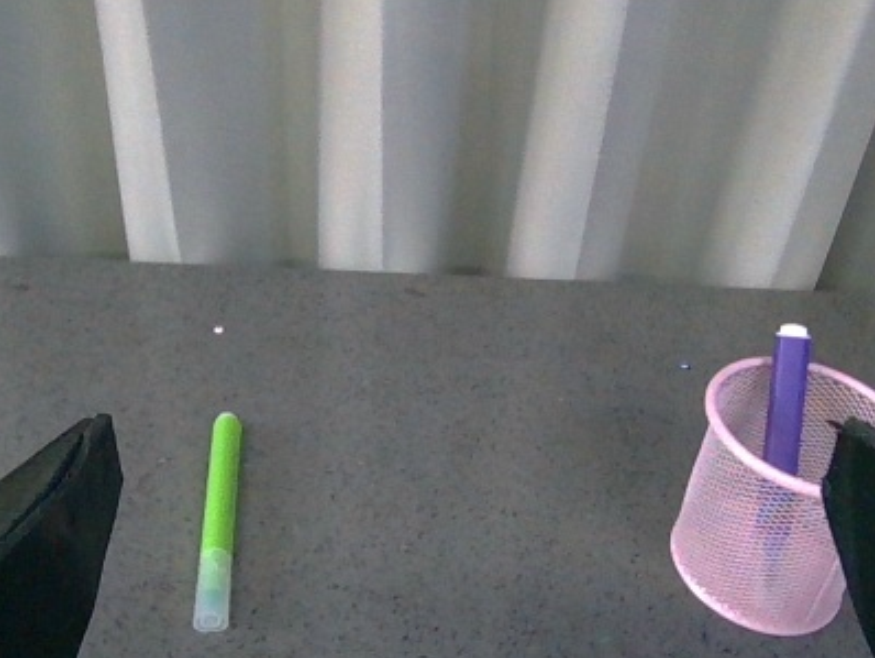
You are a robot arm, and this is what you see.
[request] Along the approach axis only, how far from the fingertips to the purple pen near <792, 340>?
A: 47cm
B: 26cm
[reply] B
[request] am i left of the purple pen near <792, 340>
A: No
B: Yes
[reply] B
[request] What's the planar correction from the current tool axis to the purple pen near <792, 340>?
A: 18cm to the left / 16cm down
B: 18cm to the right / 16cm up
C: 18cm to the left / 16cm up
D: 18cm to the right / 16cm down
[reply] D
